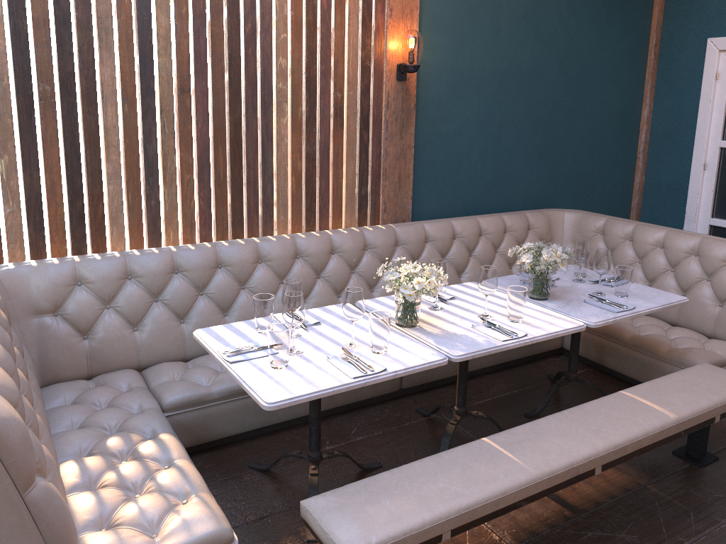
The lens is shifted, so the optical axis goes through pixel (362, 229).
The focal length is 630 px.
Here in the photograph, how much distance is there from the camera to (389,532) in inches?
74.5

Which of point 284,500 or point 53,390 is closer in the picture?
point 284,500

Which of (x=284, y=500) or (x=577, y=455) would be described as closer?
(x=577, y=455)

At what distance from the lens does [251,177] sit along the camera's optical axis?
3.70 metres

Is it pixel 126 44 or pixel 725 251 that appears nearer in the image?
pixel 126 44

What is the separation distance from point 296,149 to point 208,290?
39.8 inches

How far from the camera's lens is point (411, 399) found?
11.7 ft

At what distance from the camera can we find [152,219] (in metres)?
3.44

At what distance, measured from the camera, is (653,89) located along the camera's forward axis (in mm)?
5482

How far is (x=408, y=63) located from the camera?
156 inches

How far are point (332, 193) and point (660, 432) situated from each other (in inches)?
89.9

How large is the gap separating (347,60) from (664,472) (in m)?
2.82

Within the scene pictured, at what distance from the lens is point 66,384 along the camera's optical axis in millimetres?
2959

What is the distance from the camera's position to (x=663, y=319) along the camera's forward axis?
4103 mm

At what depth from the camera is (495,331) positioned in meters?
2.77

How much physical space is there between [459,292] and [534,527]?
1206 millimetres

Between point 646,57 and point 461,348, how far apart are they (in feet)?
13.2

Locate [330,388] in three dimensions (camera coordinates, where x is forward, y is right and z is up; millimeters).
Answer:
(2208, -114, -560)

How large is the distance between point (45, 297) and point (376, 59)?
236 centimetres

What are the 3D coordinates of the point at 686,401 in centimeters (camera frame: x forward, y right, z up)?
(275, 142, -76)

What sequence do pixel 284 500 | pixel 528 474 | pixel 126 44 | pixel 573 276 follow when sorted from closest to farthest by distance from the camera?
pixel 528 474, pixel 284 500, pixel 126 44, pixel 573 276

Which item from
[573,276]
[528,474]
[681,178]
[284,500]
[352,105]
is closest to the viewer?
[528,474]

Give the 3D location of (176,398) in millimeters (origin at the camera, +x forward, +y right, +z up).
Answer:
(2885, -859, -777)
